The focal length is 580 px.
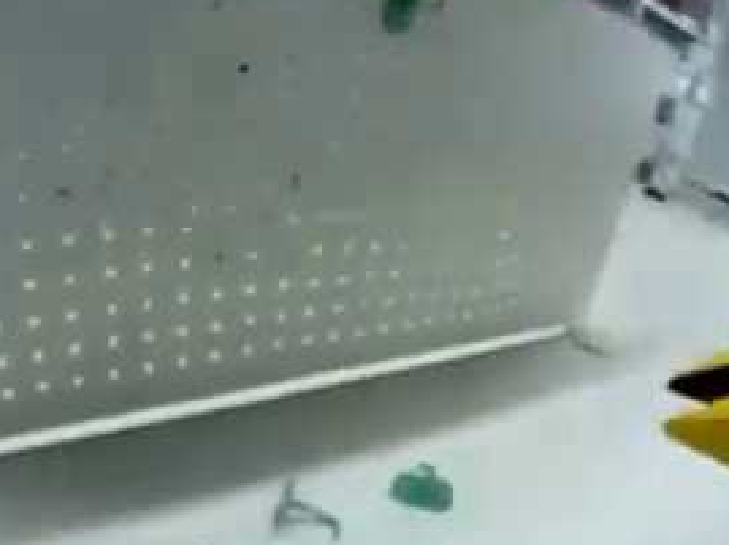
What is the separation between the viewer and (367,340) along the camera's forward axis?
491 mm

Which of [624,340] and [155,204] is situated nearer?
[155,204]

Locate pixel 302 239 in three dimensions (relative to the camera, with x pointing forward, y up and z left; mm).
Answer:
(409, 24, 44)

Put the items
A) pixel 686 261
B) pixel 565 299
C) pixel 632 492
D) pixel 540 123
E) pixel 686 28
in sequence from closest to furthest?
pixel 632 492 → pixel 540 123 → pixel 565 299 → pixel 686 261 → pixel 686 28

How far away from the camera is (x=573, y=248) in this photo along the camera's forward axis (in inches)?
23.85

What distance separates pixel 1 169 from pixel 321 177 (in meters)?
0.210

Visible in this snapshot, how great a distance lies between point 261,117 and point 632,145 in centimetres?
43.2

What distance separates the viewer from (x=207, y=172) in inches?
13.67

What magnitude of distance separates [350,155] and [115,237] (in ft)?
0.552

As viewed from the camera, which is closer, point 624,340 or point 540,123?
point 540,123

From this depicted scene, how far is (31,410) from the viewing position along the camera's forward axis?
0.339 meters

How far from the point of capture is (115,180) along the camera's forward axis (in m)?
0.315

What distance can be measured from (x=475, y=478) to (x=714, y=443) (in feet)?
0.788

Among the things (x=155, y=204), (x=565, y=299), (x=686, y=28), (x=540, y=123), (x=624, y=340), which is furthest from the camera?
(x=686, y=28)

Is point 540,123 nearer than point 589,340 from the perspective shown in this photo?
Yes

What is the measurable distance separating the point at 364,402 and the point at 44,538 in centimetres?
27.7

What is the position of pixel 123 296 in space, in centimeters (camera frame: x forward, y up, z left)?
(34.9, -1.2, 15.5)

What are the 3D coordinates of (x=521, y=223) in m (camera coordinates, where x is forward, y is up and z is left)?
(0.536, 0.049, -0.149)

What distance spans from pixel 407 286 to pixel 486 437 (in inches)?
5.67

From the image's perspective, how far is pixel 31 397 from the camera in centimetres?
33.6

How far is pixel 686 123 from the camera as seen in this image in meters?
4.130

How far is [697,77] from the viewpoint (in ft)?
13.133

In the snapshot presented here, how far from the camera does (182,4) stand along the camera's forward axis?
29.0 centimetres
